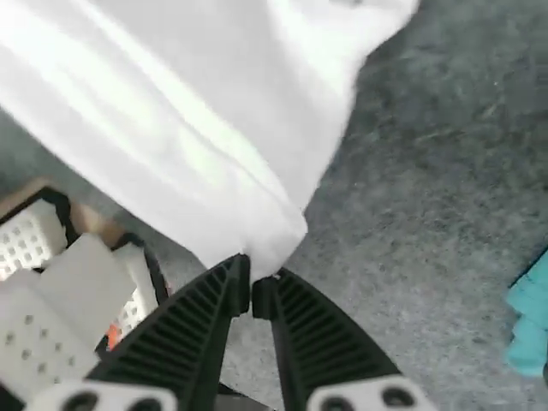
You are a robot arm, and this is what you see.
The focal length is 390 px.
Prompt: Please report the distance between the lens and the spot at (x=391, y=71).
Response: Approximately 16.3 centimetres.

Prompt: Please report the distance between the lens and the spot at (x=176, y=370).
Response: Approximately 8.3 centimetres.

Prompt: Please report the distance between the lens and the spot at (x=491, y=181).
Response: Approximately 18.0 centimetres.

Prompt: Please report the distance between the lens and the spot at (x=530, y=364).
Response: Approximately 20.4 centimetres.

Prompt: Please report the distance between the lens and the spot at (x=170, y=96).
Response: Approximately 17.7 centimetres.

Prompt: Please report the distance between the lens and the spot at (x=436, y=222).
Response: Approximately 19.4 centimetres.

